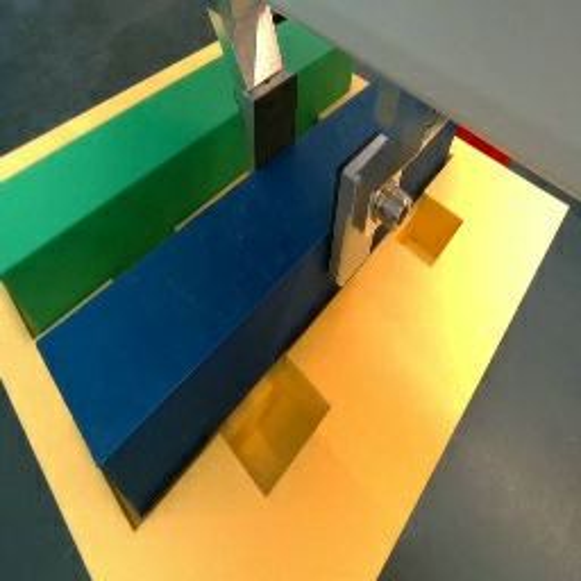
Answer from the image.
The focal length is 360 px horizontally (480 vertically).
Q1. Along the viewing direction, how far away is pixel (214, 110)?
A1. 16.6 centimetres.

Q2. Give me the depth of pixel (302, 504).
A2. 11.1 centimetres.

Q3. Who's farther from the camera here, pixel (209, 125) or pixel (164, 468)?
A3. Pixel (209, 125).

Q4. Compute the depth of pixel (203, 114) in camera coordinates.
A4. 16.4 centimetres.

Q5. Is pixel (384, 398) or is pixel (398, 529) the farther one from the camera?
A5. Pixel (384, 398).

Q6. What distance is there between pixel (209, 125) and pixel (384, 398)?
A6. 11.4 centimetres.

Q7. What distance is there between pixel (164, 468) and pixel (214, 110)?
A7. 12.0 centimetres.

